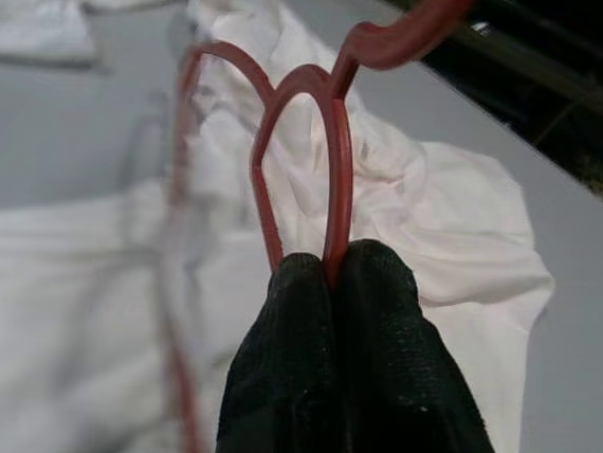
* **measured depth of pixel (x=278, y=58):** 0.337 metres
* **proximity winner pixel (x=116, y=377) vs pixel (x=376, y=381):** Pixel (x=376, y=381)
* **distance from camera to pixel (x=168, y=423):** 0.136 metres
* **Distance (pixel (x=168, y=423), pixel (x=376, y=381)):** 0.099 metres
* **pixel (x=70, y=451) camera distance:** 0.121 metres
